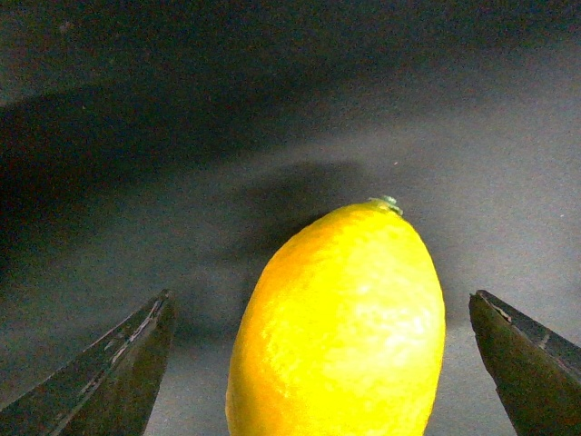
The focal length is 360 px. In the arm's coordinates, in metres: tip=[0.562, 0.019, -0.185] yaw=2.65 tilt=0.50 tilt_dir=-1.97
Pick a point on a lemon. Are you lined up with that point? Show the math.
Lemon: at (341, 318)
Spot straight below the gripper: (319, 303)
Error right in the picture ≈ 0.004 m
Error up in the picture ≈ 0.002 m
Picture right, in the arm's axes = (cos(yaw), sin(yaw)) = (cos(2.65), sin(2.65)) = (-0.882, 0.472)
Picture up, in the arm's axes = (-sin(yaw), cos(yaw)) = (-0.472, -0.882)
Move = error right × picture right + error up × picture up = 0.004 × (-0.882, 0.472) + 0.002 × (-0.472, -0.882) = (-0.004, 0.000) m
Target = tip + move = (0.562, 0.019) + (-0.004, 0.000) = (0.558, 0.019) m
Distance to move = √((-0.004)² + 0.000²) = 0.004 m
Lined up (within 0.02 m)? 0.004 < 0.02, so yes
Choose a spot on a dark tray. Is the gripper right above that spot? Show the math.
Dark tray: at (273, 108)
Spot straight below the gripper: (319, 303)
Error right in the picture ≈ -0.015 m
Error up in the picture ≈ 0.060 m
Picture right, in the arm's axes = (cos(yaw), sin(yaw)) = (cos(2.65), sin(2.65)) = (-0.882, 0.472)
Picture up, in the arm's axes = (-sin(yaw), cos(yaw)) = (-0.472, -0.882)
Move = error right × picture right + error up × picture up = -0.015 × (-0.882, 0.472) + 0.060 × (-0.472, -0.882) = (-0.015, -0.060) m
Target = tip + move = (0.562, 0.019) + (-0.015, -0.060) = (0.547, -0.041) m
Distance to move = √((-0.015)² + (-0.060)²) = 0.062 m
Lined up (within 0.02 m)? 0.062 ≥ 0.02, so no
